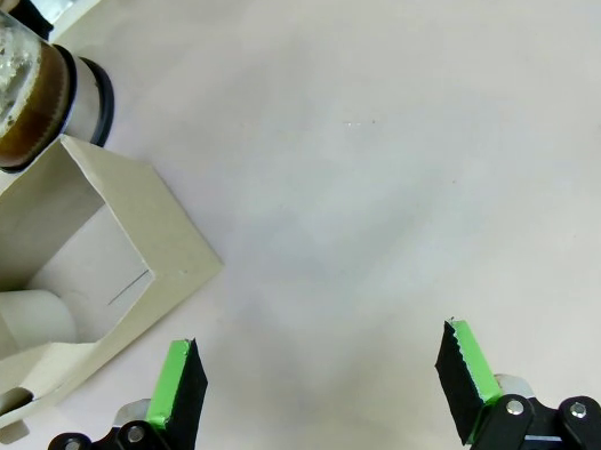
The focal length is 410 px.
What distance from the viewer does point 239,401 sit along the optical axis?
0.24 meters

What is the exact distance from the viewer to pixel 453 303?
8.97 inches

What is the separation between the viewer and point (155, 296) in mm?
181

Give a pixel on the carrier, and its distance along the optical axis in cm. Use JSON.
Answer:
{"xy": [80, 267], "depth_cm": 26.3}

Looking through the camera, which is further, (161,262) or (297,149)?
(297,149)

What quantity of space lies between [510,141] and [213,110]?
189mm

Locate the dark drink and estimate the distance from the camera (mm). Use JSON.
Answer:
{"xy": [17, 119], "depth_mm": 195}

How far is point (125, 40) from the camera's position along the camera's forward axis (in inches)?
10.79

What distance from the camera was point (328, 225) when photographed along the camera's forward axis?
24.2 cm

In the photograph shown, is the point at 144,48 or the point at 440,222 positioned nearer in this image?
the point at 440,222

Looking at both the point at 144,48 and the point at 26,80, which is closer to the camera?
the point at 26,80

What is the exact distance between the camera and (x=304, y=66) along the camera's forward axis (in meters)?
0.25

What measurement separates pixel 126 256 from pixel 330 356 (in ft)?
0.48

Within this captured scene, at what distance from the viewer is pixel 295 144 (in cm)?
24.8

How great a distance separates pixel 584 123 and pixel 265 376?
0.26m

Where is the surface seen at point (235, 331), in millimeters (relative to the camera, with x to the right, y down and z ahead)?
(-39, 65, 244)

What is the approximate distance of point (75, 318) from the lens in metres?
0.26

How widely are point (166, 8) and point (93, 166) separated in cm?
16.9

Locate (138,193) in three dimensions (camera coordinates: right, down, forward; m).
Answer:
(-0.084, -0.017, 0.204)
